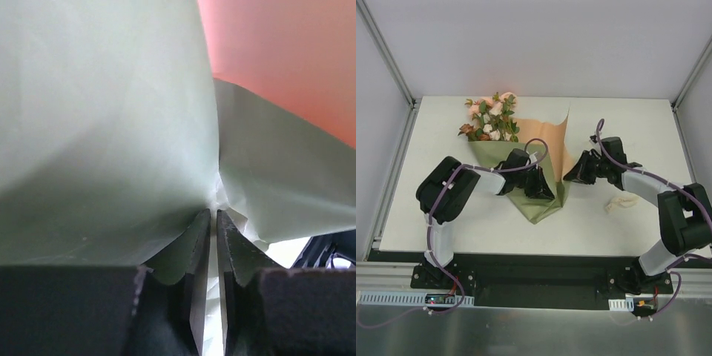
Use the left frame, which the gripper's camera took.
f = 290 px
Query: How far does the camera sit from the olive paper @ 89,111 in centimetres?
Result: around 7.8 cm
Query: Sideways adjustment for the olive paper @ 89,111 in centimetres?
Result: left by 3.2 cm
